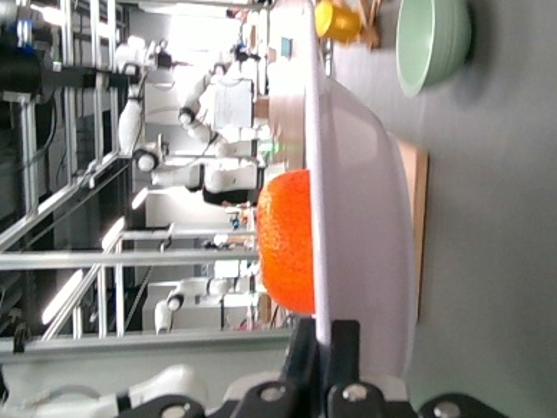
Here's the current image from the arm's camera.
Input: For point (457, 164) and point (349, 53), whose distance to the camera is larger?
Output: Of point (457, 164) and point (349, 53), the one sitting further away is point (349, 53).
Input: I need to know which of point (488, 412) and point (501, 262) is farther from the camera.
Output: Of point (488, 412) and point (501, 262), the more remote from the camera is point (501, 262).
